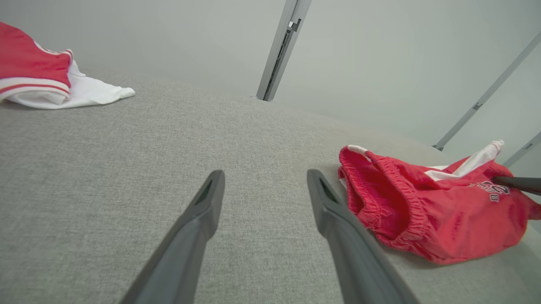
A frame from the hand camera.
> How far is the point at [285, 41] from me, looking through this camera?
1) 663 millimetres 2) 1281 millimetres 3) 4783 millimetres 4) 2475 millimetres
1
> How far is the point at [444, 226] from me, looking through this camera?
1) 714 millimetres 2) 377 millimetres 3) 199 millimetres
3
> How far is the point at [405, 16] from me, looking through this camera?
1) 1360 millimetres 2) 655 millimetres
2
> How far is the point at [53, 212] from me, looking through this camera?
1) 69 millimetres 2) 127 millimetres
2
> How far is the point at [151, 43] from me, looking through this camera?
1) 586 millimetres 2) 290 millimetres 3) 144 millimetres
1
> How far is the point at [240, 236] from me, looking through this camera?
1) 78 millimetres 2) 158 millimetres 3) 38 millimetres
2
